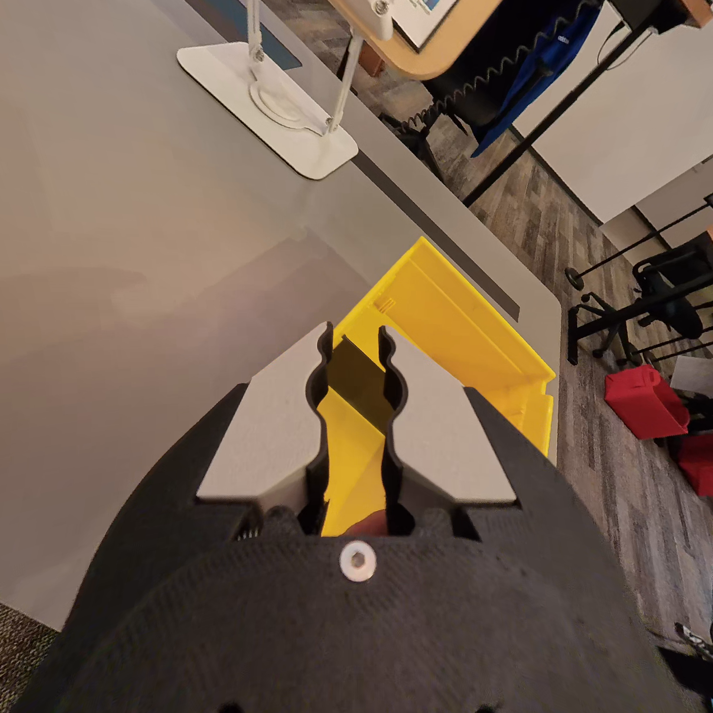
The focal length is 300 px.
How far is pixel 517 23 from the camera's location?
4.679 feet

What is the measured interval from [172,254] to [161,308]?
0.191 ft

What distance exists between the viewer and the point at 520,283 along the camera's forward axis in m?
0.613

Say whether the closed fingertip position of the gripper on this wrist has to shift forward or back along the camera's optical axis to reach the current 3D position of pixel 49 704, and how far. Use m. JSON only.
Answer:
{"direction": "back", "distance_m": 0.114}

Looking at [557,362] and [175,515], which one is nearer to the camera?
[175,515]

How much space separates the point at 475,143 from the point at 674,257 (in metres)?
1.886

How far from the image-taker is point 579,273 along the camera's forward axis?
115.12 inches

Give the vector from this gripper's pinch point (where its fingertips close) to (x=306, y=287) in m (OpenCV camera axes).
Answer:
(-0.057, -0.063, 0.186)

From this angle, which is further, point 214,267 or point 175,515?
point 214,267

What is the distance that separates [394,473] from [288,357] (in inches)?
2.22

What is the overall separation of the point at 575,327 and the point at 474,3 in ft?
8.239

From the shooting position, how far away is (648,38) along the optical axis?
272.3 cm

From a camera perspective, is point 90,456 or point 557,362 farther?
point 557,362

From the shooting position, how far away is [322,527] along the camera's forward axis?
0.247 meters

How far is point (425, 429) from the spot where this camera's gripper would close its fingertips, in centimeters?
8.3

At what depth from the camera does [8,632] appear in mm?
563

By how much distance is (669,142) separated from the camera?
3.154 m

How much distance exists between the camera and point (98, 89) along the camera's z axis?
30.4 cm

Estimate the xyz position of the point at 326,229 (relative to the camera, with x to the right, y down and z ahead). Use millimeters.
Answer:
(-39, -166, 390)

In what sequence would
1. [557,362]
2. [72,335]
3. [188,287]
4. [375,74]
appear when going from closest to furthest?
[72,335] < [188,287] < [557,362] < [375,74]

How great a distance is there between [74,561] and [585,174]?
508.4 cm

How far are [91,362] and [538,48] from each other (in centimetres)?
226.5

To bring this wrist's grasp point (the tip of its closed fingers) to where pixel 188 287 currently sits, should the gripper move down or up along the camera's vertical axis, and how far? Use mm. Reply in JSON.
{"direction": "up", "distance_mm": 48}

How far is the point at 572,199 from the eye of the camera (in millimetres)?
3853

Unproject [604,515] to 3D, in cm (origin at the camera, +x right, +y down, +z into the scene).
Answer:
(133.8, 85.8, 161.3)

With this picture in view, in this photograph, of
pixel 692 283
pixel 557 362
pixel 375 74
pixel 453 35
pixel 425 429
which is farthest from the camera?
pixel 375 74

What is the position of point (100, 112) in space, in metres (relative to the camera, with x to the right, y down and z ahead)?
(-0.253, -0.241, 0.296)
